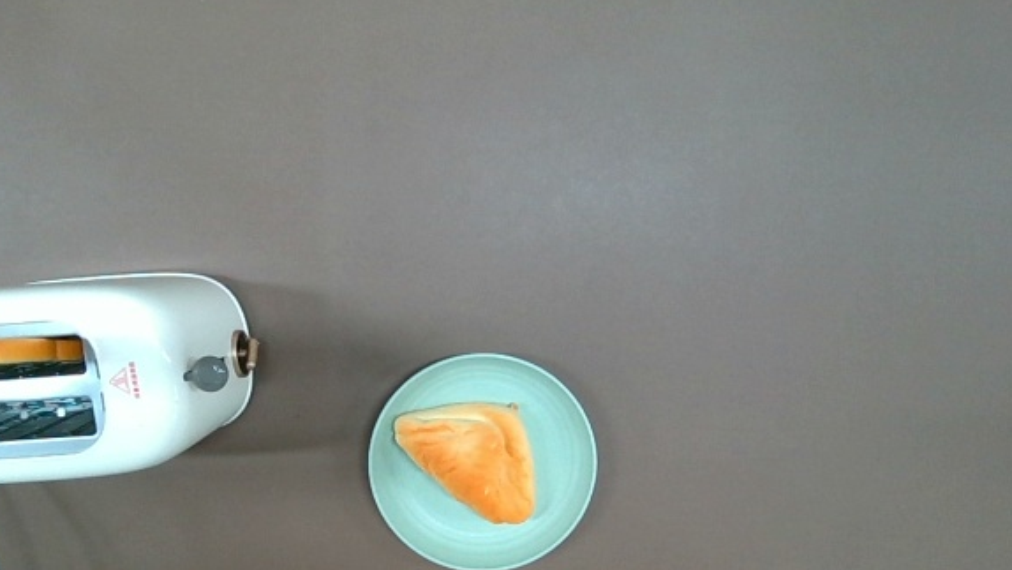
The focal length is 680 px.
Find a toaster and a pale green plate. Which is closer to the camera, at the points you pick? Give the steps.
Toaster: at (87, 375), depth ≈ 44.5 cm
Pale green plate: at (418, 510), depth ≈ 61.9 cm
Compare the depths: 44.5 < 61.9
Closer: toaster
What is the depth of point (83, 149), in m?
0.572
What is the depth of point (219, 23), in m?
0.556
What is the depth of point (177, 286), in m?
0.520
